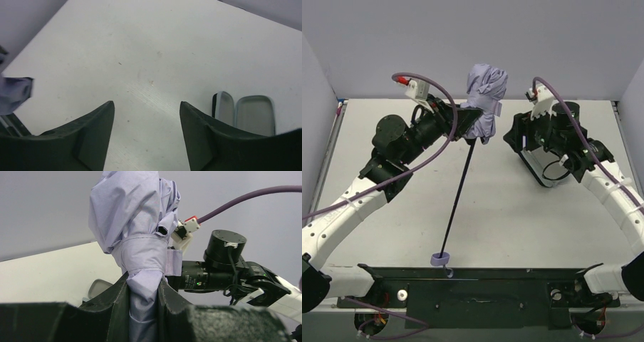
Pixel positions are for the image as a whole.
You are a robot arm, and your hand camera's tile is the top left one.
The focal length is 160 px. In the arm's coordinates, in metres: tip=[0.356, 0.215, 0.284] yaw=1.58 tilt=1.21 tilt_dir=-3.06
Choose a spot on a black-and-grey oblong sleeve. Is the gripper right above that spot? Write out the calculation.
Black-and-grey oblong sleeve: pixel (245, 114)
Going straight down, the gripper lands at: (169, 125)
Offset right in the picture ≈ 0.186 m
Offset up in the picture ≈ 0.022 m
Picture right, in the arm's axes = (cos(yaw), sin(yaw)) = (cos(1.58), sin(1.58)) = (-0.009, 1.000)
Picture up, in the arm's axes = (-sin(yaw), cos(yaw)) = (-1.000, -0.009)
Move = offset right × picture right + offset up × picture up = 0.186 × (-0.009, 1.000) + 0.022 × (-1.000, -0.009) = (-0.024, 0.186) m
New position = tip + move = (0.356, 0.215) + (-0.024, 0.186) = (0.332, 0.401) m
Distance to move = √((-0.024)² + 0.186²) = 0.188 m
Lined up (within 0.02 m)? 0.188 ≥ 0.02, so no
